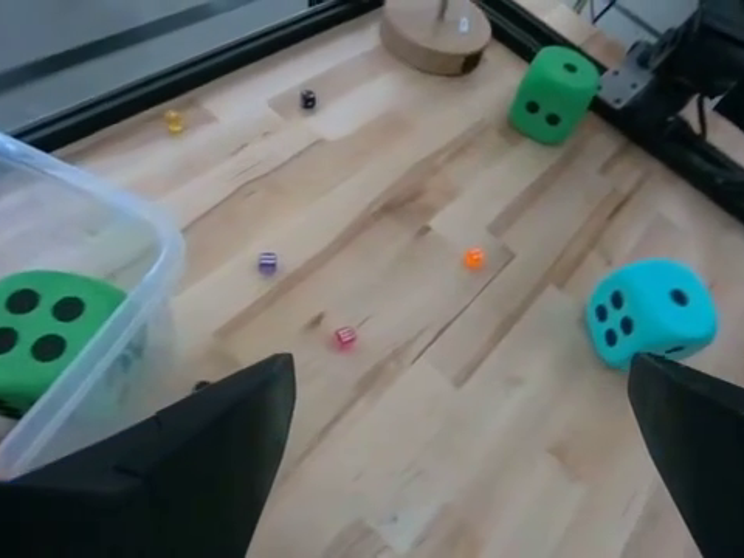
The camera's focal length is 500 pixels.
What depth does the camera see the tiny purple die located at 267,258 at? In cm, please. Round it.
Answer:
43
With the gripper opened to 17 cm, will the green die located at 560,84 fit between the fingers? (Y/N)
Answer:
Y.
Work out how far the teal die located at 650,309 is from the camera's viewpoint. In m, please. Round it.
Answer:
0.42
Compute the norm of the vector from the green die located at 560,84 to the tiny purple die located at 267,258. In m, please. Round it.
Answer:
0.37
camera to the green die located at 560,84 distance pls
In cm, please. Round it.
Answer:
55
